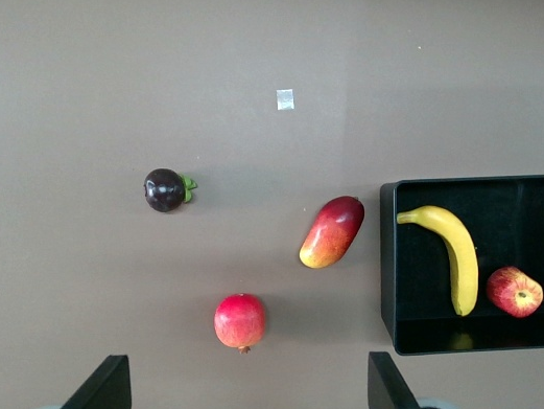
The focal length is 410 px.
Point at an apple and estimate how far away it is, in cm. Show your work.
Pixel: (514, 292)
Opposite edges: (501, 309), (526, 275)
Apparent size = √((526 - 501)² + (309 - 275)²) = 42 px
True size ≈ 6.1 cm
Depth = focal length × true size / apparent size = 410 × 6.1 / 42 = 59.5 cm
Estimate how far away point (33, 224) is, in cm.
62.0
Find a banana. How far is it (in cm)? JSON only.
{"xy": [457, 258], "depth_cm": 60.2}
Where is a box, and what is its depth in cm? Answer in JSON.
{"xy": [387, 267], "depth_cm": 58.9}
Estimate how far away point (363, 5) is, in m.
0.594
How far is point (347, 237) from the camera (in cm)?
58.2
